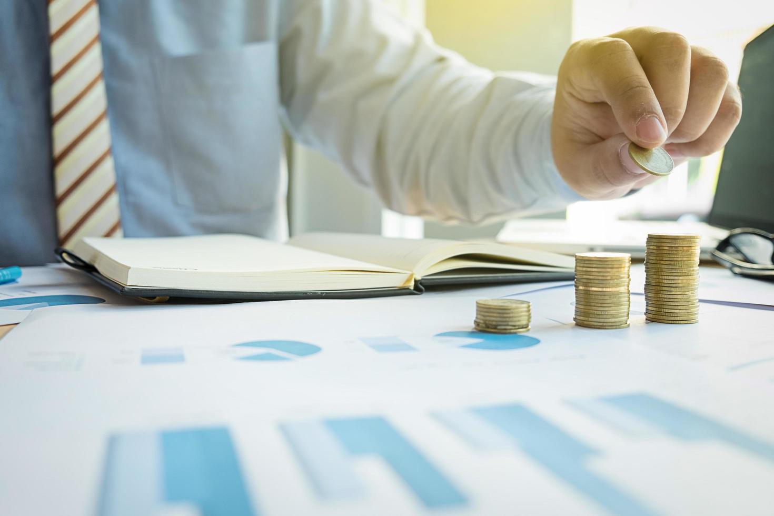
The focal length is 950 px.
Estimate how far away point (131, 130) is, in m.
0.783
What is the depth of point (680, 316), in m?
0.428
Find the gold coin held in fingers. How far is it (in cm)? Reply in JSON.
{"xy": [652, 159], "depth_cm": 46.6}
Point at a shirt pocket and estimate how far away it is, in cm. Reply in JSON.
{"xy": [222, 127], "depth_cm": 82.0}
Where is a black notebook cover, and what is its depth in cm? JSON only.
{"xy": [303, 294], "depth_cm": 46.7}
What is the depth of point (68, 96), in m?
0.781
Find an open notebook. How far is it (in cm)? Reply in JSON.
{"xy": [304, 264], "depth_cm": 48.1}
